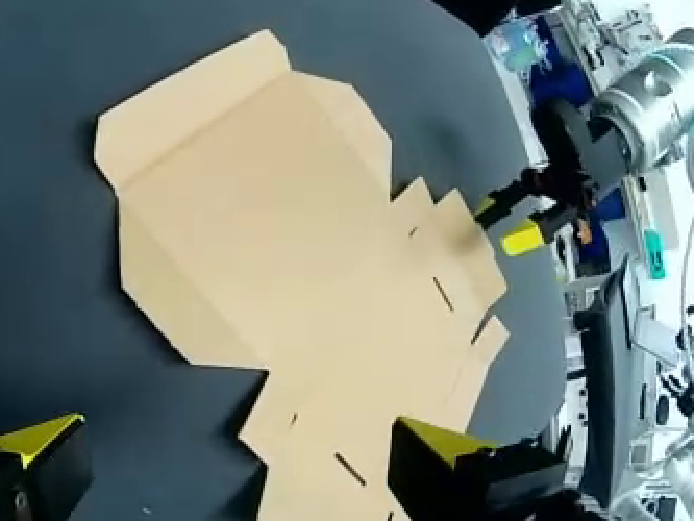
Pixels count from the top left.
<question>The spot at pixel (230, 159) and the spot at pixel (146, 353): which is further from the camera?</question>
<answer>the spot at pixel (230, 159)</answer>
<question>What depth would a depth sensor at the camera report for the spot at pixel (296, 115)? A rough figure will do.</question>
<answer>32 cm</answer>
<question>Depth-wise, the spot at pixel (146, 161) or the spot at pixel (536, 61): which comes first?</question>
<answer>the spot at pixel (146, 161)</answer>
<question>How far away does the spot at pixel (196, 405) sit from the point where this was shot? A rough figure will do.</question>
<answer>22 cm</answer>
